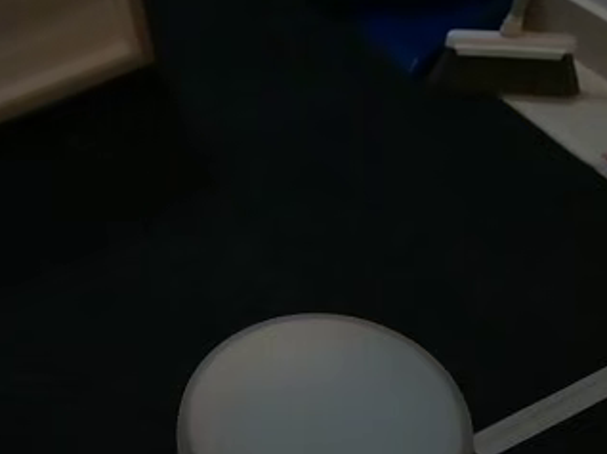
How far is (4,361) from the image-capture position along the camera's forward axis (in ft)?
3.560

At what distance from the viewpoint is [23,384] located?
1.051 m

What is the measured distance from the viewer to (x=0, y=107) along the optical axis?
1.424 m

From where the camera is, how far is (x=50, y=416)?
101.1 cm

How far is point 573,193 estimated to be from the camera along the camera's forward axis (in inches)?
49.63

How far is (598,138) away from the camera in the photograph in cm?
135.7

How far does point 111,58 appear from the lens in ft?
4.921

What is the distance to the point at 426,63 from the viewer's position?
1537 millimetres
